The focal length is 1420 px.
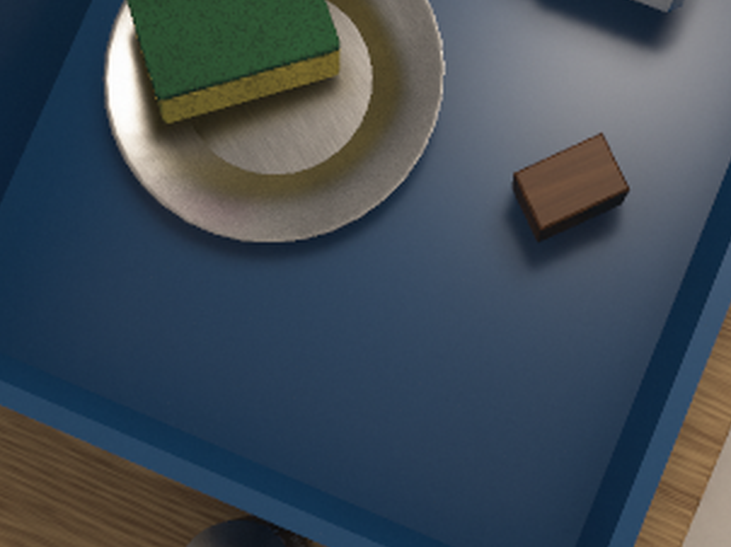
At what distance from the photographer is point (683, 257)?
2.610ft

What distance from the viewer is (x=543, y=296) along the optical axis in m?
0.800

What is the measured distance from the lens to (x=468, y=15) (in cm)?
82.4

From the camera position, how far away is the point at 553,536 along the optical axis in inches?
30.81

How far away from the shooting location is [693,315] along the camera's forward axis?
65.6 centimetres

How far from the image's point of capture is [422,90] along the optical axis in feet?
2.635

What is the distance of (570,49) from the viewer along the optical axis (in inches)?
32.13

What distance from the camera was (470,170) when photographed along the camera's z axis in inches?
31.97

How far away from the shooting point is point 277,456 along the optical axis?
801 millimetres
